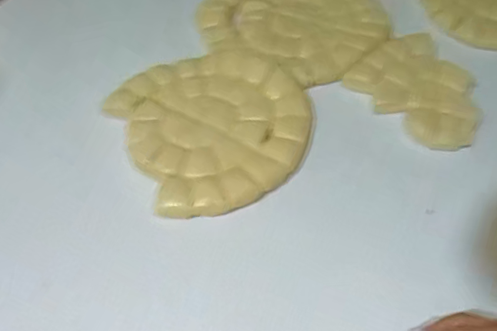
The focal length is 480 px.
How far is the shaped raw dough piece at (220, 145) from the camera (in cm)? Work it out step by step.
Opposite edges: (136, 167), (298, 84)
True size ≈ 24.7 cm
Apparent size = sqrt((298 - 136)^2 + (167 - 84)^2) = 182 px
Distance from the camera = focal length * true size / apparent size = 480 * 24.7 / 182 = 65.1 cm
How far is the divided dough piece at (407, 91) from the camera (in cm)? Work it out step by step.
Opposite edges: (368, 53), (472, 141)
True size ≈ 19.6 cm
Apparent size = sqrt((472 - 368)^2 + (141 - 53)^2) = 136 px
Distance from the camera = focal length * true size / apparent size = 480 * 19.6 / 136 = 69.2 cm
